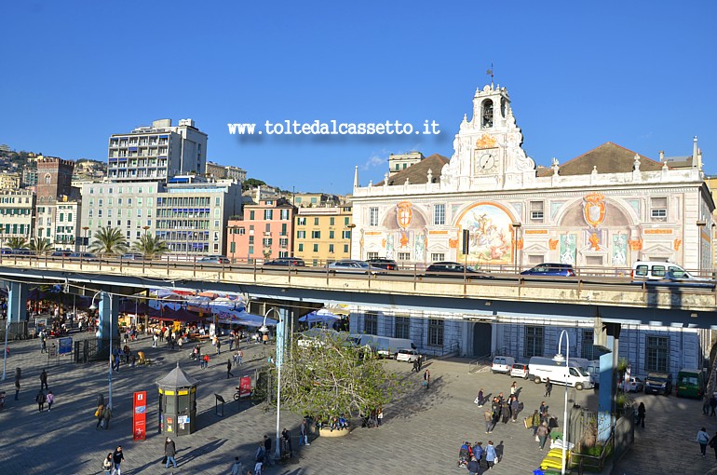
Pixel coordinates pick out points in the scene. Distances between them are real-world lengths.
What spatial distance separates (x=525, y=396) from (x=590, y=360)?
36.1 feet

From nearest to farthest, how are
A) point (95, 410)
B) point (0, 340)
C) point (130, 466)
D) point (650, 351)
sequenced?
point (130, 466) < point (95, 410) < point (650, 351) < point (0, 340)

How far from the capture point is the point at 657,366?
50.4 meters

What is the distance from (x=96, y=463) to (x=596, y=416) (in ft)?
78.3

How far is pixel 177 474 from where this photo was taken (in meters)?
26.5

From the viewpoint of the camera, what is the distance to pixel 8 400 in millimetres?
38375

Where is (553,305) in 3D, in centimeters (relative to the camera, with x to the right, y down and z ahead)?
(994, 349, 2997)

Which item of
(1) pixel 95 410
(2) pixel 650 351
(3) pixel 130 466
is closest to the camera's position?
(3) pixel 130 466

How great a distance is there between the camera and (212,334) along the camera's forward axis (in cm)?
6369

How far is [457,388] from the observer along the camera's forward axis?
45.8 metres

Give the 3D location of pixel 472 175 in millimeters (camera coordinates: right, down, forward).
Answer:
(11706, -6355, 60375)

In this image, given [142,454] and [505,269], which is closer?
[142,454]

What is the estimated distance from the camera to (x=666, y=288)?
27234 mm

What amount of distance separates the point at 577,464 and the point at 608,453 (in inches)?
80.6

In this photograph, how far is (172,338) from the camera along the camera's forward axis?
5903 cm

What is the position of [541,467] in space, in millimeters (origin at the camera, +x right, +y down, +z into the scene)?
(8451, 10601, 27172)

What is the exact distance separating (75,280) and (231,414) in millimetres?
23565

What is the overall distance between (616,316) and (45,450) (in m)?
28.9

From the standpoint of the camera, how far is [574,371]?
1848 inches

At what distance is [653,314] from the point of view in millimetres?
27766

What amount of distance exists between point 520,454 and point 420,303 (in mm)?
9459

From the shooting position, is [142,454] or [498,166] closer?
[142,454]

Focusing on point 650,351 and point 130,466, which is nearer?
point 130,466
